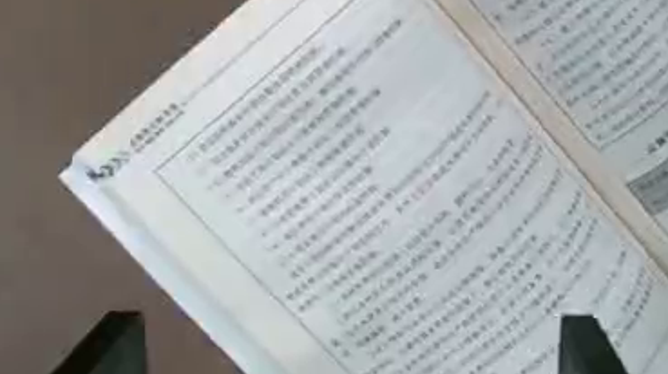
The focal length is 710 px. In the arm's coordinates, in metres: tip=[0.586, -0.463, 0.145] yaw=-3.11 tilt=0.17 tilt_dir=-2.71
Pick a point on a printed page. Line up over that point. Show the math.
Printed page: at (332, 185)
Going straight down, the gripper lands at: (330, 214)
Error right in the picture ≈ 0.001 m
Error up in the picture ≈ 0.011 m
Picture right, in the arm's axes = (cos(yaw), sin(yaw)) = (cos(-3.11), sin(-3.11)) = (-1.000, -0.032)
Picture up, in the arm's axes = (-sin(yaw), cos(yaw)) = (0.032, -1.000)
Move = error right × picture right + error up × picture up = 0.001 × (-1.000, -0.032) + 0.011 × (0.032, -1.000) = (-0.001, -0.011) m
New position = tip + move = (0.586, -0.463) + (-0.001, -0.011) = (0.585, -0.474) m
Distance to move = √((-0.001)² + (-0.011)²) = 0.011 m
Lined up to begin with (within 0.02 m)? 0.011 < 0.02, so yes
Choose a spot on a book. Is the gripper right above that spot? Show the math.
Book: at (562, 82)
Going straight down, the gripper lands at: (330, 214)
Error right in the picture ≈ 0.097 m
Error up in the picture ≈ 0.048 m
Picture right, in the arm's axes = (cos(yaw), sin(yaw)) = (cos(-3.11), sin(-3.11)) = (-1.000, -0.032)
Picture up, in the arm's axes = (-sin(yaw), cos(yaw)) = (0.032, -1.000)
Move = error right × picture right + error up × picture up = 0.097 × (-1.000, -0.032) + 0.048 × (0.032, -1.000) = (-0.095, -0.051) m
New position = tip + move = (0.586, -0.463) + (-0.095, -0.051) = (0.491, -0.514) m
Distance to move = √((-0.095)² + (-0.051)²) = 0.108 m
Lined up (within 0.02 m)? 0.108 ≥ 0.02, so no
